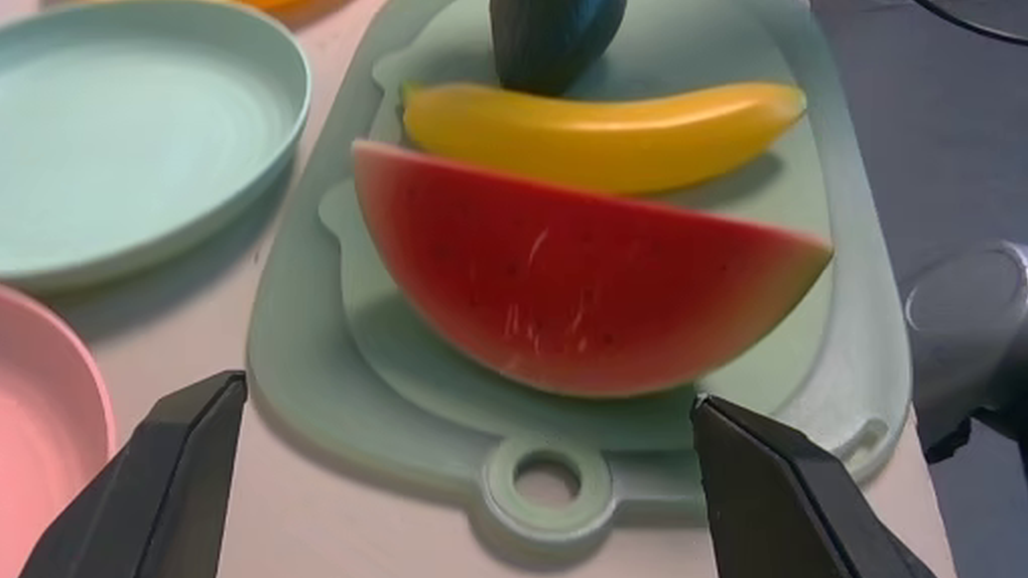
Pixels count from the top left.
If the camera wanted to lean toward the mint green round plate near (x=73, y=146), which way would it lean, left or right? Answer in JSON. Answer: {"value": "left"}
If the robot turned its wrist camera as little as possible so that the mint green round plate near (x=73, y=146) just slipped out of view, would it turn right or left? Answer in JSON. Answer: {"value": "right"}
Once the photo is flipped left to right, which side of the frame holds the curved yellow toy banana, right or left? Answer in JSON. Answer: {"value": "left"}
